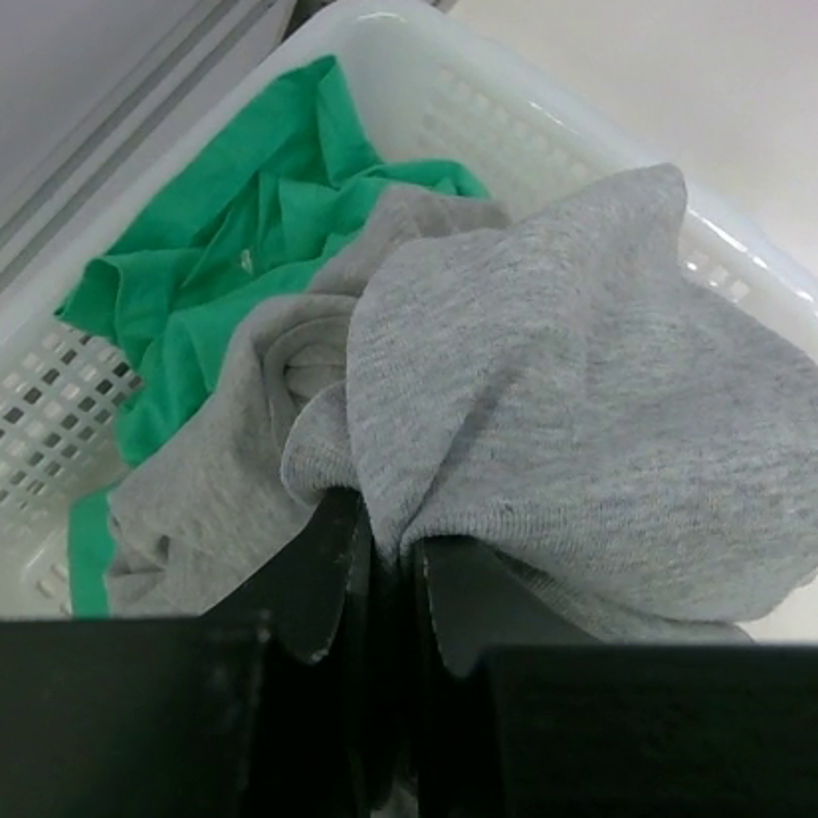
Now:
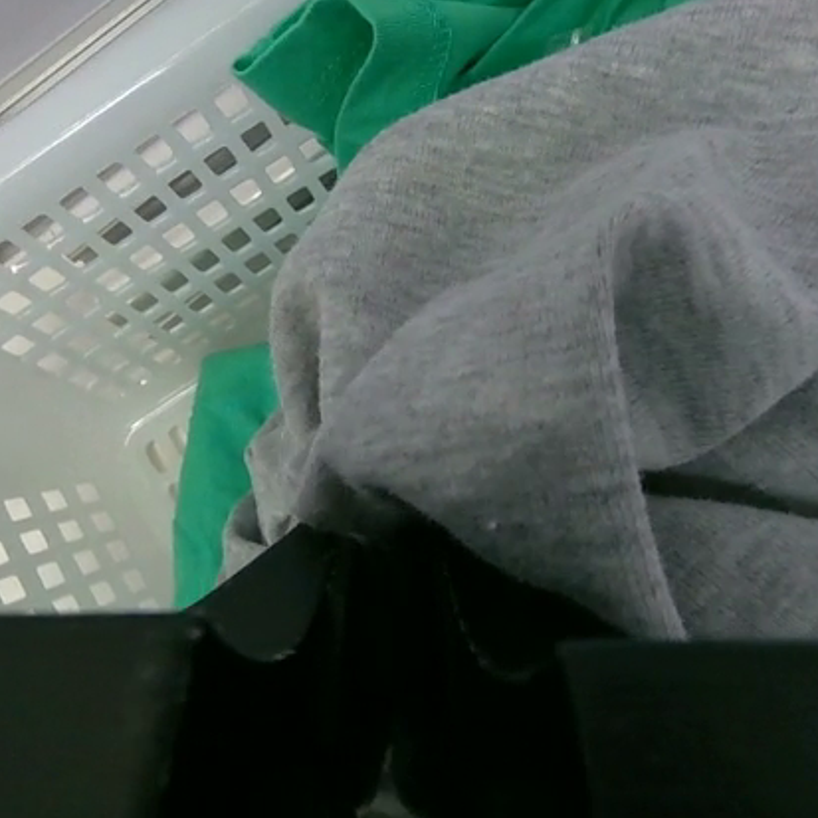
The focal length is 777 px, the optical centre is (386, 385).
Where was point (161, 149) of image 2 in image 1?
[13, 377]
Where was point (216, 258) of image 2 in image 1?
[59, 437]
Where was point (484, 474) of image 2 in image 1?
moved
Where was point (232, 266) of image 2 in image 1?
[70, 439]
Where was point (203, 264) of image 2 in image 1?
[51, 442]
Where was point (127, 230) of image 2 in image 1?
[1, 432]
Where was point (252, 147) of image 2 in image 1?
[67, 363]
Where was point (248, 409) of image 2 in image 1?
[106, 529]
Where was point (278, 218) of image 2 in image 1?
[93, 402]
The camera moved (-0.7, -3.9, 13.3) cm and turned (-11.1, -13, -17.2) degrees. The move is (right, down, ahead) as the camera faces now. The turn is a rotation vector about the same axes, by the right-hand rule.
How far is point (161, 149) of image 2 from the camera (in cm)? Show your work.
Match in image 1: (13, 377)
Lens distortion: small
Without the rotation = (13, 377) rotated by (11.1, 13, 17.2) degrees = (241, 151)
Shift in x = 241 - 161 = 80 px
Pixels from centre = 241 - 386 = -145 px
Depth = (focal length * move right - pixels from centre * move ahead) / shift = (777 * (-0.7) - (-145) * 13.3) / 80 = (-543.9 - (-1928.5)) / 80 = 1384.6 / 80 = 17.3 cm
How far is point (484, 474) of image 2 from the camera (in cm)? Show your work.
Match in image 1: it moved, so can't triangulate
Depth by eye ~ 9.1 cm
